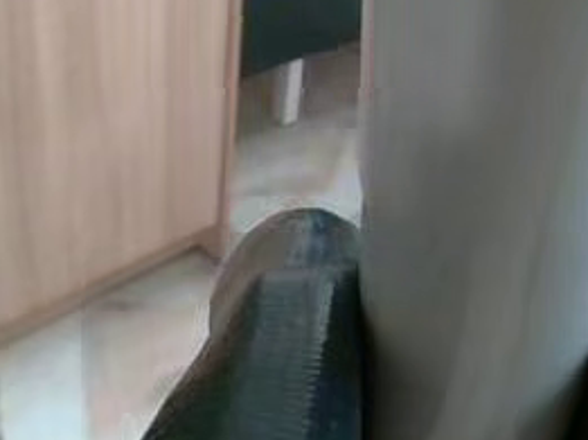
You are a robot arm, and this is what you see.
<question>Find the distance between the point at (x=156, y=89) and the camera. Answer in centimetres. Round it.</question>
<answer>Around 121 centimetres.</answer>
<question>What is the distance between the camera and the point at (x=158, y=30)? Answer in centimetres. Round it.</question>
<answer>Around 116 centimetres.</answer>
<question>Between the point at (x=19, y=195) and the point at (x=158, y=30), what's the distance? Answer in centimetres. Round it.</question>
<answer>Around 27 centimetres.</answer>
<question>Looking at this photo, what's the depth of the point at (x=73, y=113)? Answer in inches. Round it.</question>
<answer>Around 45 inches.</answer>
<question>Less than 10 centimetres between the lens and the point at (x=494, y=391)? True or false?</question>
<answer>True.</answer>
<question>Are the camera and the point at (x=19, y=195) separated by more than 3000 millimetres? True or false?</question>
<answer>False.</answer>
